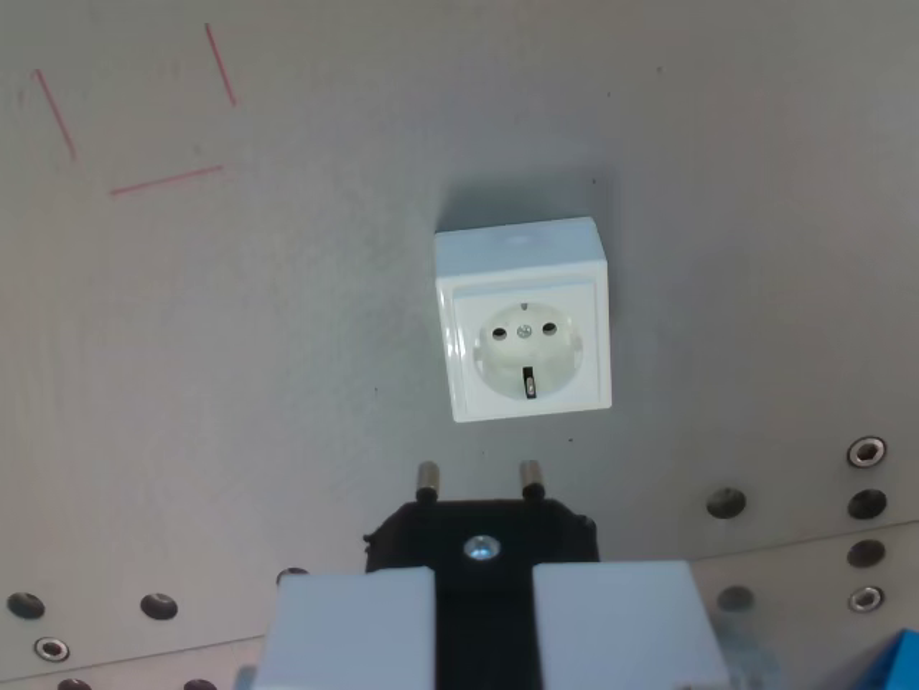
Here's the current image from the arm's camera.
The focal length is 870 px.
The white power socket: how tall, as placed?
5.0 centimetres
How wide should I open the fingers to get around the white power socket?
5.9 centimetres
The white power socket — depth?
31.2 centimetres
